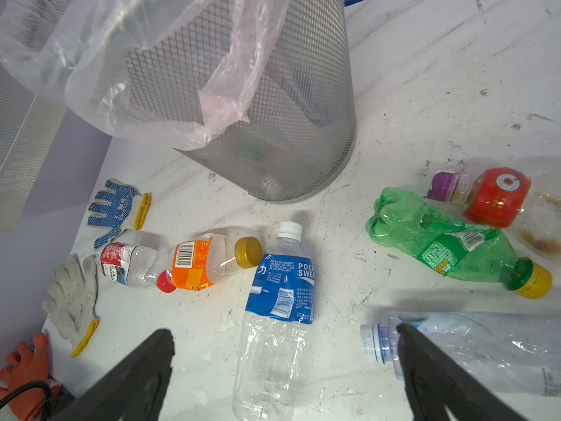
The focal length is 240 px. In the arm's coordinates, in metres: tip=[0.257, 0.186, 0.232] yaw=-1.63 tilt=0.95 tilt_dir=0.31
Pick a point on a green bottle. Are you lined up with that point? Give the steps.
Green bottle: pixel (448, 244)
Going straight down, the gripper lands at: (363, 317)
Offset right in the image ~ 0.094 m
Offset up in the image ~ 0.065 m
Image right, in the arm's axes = (cos(yaw), sin(yaw)) = (cos(-1.63), sin(-1.63)) = (-0.059, -0.998)
Image up, in the arm's axes = (-sin(yaw), cos(yaw)) = (0.998, -0.059)
Move = offset right * image right + offset up * image up = 0.094 * (-0.059, -0.998) + 0.065 * (0.998, -0.059) = (0.059, -0.098) m
Goal = tip + move = (0.257, 0.186) + (0.059, -0.098) = (0.316, 0.088) m
Distance to move = sqrt(0.059**2 + (-0.098)**2) = 0.114 m
Lined up (within 0.02 m)? 0.114 >= 0.02, so no
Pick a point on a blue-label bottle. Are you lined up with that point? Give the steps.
Blue-label bottle: pixel (279, 291)
Going straight down, the gripper lands at: (363, 317)
Offset right in the image ~ -0.084 m
Offset up in the image ~ 0.027 m
Image right, in the arm's axes = (cos(yaw), sin(yaw)) = (cos(-1.63), sin(-1.63)) = (-0.059, -0.998)
Image up, in the arm's axes = (-sin(yaw), cos(yaw)) = (0.998, -0.059)
Move = offset right * image right + offset up * image up = -0.084 * (-0.059, -0.998) + 0.027 * (0.998, -0.059) = (0.032, 0.082) m
Goal = tip + move = (0.257, 0.186) + (0.032, 0.082) = (0.289, 0.268) m
Distance to move = sqrt(0.032**2 + 0.082**2) = 0.088 m
Lined up (within 0.02 m)? 0.088 >= 0.02, so no
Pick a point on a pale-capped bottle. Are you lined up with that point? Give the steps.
Pale-capped bottle: pixel (495, 350)
Going straight down, the gripper lands at: (363, 317)
Offset right in the image ~ 0.105 m
Offset up in the image ~ -0.019 m
Image right, in the arm's axes = (cos(yaw), sin(yaw)) = (cos(-1.63), sin(-1.63)) = (-0.059, -0.998)
Image up, in the arm's axes = (-sin(yaw), cos(yaw)) = (0.998, -0.059)
Move = offset right * image right + offset up * image up = 0.105 * (-0.059, -0.998) + (-0.019) * (0.998, -0.059) = (-0.025, -0.104) m
Goal = tip + move = (0.257, 0.186) + (-0.025, -0.104) = (0.232, 0.082) m
Distance to move = sqrt((-0.025)**2 + (-0.104)**2) = 0.107 m
Lined up (within 0.02 m)? 0.107 >= 0.02, so no
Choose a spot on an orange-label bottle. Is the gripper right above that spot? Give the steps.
Orange-label bottle: pixel (200, 262)
Going straight down, the gripper lands at: (363, 317)
Offset right in the image ~ -0.213 m
Offset up in the image ~ 0.068 m
Image right, in the arm's axes = (cos(yaw), sin(yaw)) = (cos(-1.63), sin(-1.63)) = (-0.059, -0.998)
Image up, in the arm's axes = (-sin(yaw), cos(yaw)) = (0.998, -0.059)
Move = offset right * image right + offset up * image up = -0.213 * (-0.059, -0.998) + 0.068 * (0.998, -0.059) = (0.080, 0.209) m
Goal = tip + move = (0.257, 0.186) + (0.080, 0.209) = (0.337, 0.395) m
Distance to move = sqrt(0.080**2 + 0.209**2) = 0.224 m
Lined up (within 0.02 m)? 0.224 >= 0.02, so no
